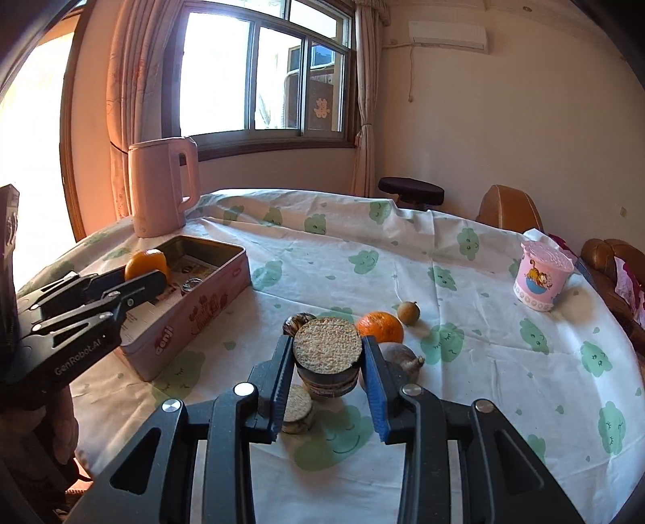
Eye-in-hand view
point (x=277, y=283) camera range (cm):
32.0
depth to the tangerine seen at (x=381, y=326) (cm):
21.2
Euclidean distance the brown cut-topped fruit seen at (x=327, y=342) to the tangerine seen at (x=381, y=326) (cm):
11.3
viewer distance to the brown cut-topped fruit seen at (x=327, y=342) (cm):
11.1
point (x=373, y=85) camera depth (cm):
178.9
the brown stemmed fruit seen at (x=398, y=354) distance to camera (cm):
17.3
